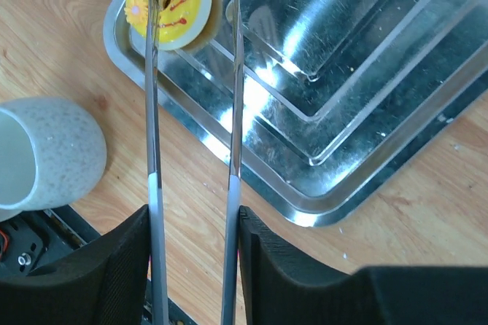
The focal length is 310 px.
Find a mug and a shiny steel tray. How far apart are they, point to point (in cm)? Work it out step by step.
Mug: at (35, 146), depth ≈ 22.2 cm
Shiny steel tray: at (368, 69), depth ≈ 21.9 cm
Gap in the image plane ≈ 24.1 cm
Depth gap = 22.2 − 21.9 = 0.3 cm
Total distance = √(gap in the image plane² + depth gap²) = √(24.1² + 0.3²) = 24.1 cm
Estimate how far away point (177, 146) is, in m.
0.279
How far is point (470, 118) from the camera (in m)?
0.205
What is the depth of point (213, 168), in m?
0.271
